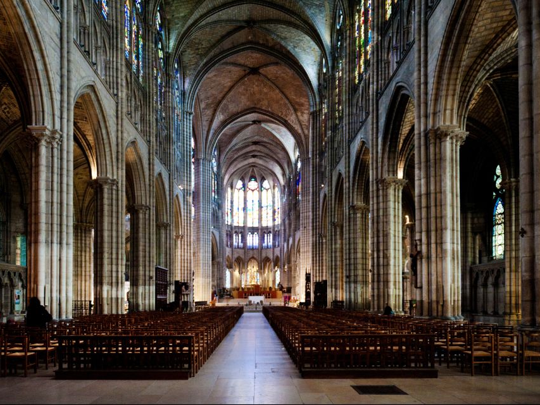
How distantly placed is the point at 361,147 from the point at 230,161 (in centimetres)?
5057

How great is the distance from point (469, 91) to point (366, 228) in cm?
1493

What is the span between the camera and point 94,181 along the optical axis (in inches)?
981

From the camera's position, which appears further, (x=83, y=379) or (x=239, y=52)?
(x=239, y=52)

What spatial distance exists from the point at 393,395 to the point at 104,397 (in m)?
4.37

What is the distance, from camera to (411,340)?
10.3m

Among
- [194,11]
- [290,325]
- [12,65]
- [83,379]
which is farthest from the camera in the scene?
[194,11]

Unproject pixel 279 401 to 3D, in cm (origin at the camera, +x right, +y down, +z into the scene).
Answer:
(14, 287, 775)

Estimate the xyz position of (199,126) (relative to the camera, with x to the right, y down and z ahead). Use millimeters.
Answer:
(-7812, -8330, 59007)

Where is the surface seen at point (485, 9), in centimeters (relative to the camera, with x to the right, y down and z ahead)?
(640, -576, 1613)

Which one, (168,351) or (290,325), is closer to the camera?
(168,351)

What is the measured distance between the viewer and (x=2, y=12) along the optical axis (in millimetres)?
15173

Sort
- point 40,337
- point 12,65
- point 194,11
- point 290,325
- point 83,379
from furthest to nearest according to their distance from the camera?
point 194,11
point 12,65
point 290,325
point 40,337
point 83,379

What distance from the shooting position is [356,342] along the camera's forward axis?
34.3 ft

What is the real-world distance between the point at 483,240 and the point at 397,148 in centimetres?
1110

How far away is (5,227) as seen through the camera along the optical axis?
30458 millimetres

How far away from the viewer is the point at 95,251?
82.7ft

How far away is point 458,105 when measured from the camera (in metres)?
18.2

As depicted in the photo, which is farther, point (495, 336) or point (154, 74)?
point (154, 74)

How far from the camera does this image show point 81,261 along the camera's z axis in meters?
39.6

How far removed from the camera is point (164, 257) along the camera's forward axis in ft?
129

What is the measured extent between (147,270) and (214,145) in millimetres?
31988

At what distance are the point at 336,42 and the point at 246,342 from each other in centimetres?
2787
